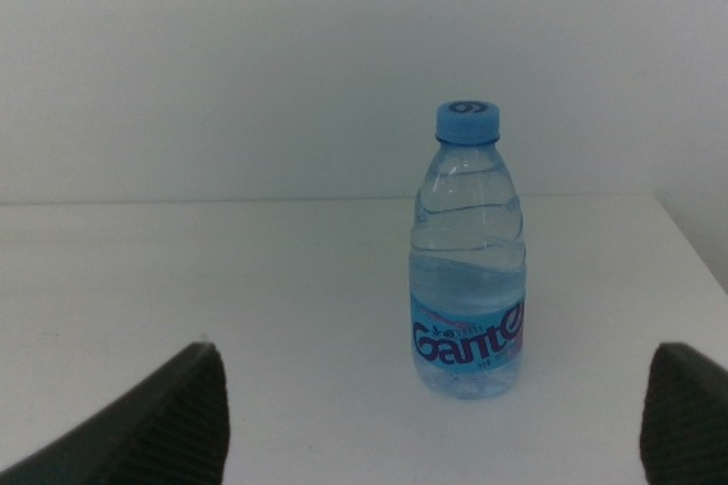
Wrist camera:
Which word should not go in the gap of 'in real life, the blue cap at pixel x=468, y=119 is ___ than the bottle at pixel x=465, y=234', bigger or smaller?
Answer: Bigger.
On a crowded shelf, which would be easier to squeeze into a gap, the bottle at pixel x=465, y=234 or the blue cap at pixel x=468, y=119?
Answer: The blue cap.
